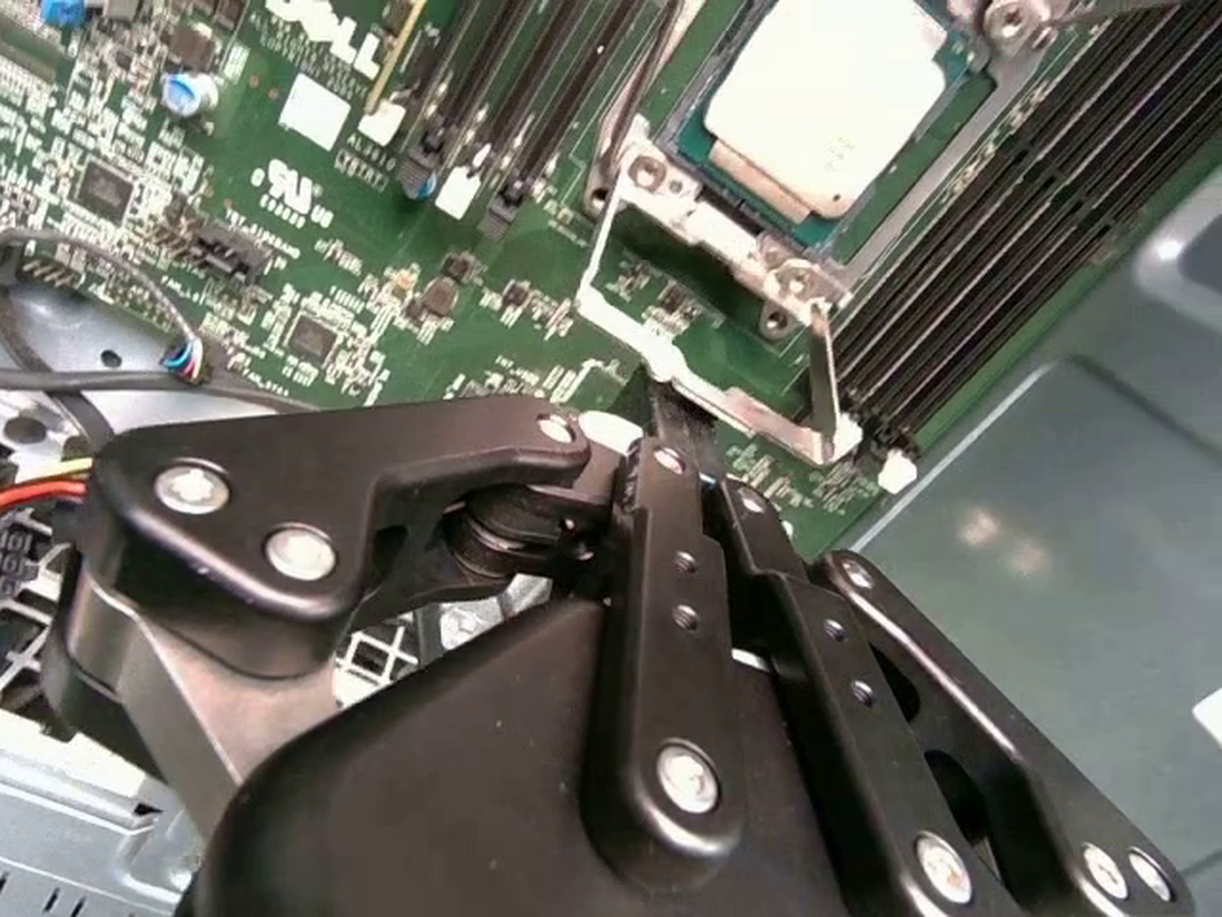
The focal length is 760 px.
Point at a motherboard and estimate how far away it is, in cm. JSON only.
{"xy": [808, 211], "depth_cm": 18.0}
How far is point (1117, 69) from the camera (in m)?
0.170
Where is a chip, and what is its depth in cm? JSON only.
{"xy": [104, 191], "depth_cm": 18.3}
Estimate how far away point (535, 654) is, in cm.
7.8
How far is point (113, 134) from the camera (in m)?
0.177
